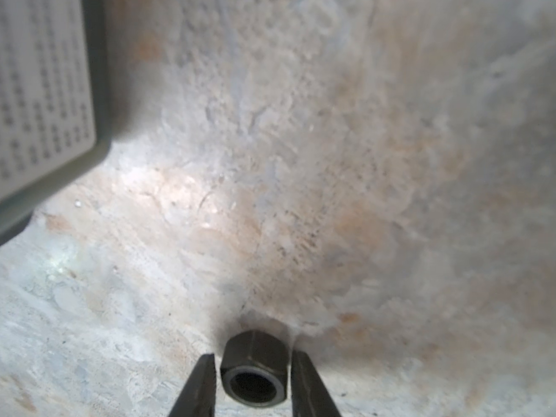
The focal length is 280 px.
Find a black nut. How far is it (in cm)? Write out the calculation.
Location: (254, 366)
Opposite edges: (251, 406), (256, 330)
Size in the image = √((256 - 251)² + (406 - 330)²) = 76 px
Real size ≈ 2.3 cm
Depth = focal length · real size / size in the image = 280 · 2.3 / 76 = 8.5 cm
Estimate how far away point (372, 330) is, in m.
0.085
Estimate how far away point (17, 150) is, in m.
0.045
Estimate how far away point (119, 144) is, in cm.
7.2
